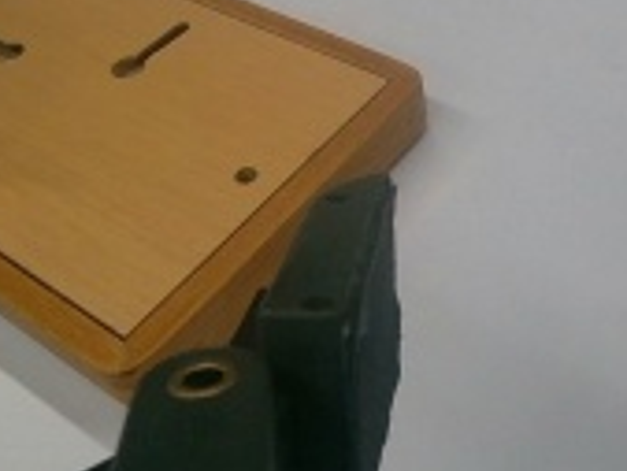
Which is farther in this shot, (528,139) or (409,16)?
(409,16)

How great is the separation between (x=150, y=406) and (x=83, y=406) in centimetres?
15.2

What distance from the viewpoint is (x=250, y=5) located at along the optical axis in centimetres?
26.8

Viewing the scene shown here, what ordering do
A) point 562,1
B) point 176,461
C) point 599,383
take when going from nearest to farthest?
point 176,461 < point 599,383 < point 562,1

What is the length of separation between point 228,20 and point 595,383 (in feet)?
0.529

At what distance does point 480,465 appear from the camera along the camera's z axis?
0.183 meters

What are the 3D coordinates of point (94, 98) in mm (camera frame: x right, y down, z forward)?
(-63, -41, 253)

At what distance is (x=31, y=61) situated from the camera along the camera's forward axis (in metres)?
0.270

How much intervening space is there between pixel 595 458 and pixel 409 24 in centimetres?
16.8

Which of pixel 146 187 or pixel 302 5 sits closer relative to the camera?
pixel 146 187

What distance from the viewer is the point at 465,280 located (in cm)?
21.4

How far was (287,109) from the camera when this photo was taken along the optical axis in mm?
235

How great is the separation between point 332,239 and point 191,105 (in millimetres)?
164

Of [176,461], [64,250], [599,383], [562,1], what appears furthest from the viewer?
[562,1]

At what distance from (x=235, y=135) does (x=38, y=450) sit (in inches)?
3.62

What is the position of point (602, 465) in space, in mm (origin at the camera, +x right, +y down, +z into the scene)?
(65, 52, 177)

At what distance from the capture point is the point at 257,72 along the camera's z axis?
24.7cm

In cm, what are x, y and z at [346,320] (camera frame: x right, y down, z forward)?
(0.3, 0.8, 7.4)

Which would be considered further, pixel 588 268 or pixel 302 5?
pixel 302 5

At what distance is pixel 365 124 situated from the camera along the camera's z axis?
22.6 cm

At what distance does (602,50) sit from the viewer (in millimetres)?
259

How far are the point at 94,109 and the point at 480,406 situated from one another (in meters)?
0.142

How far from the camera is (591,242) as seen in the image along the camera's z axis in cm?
21.3
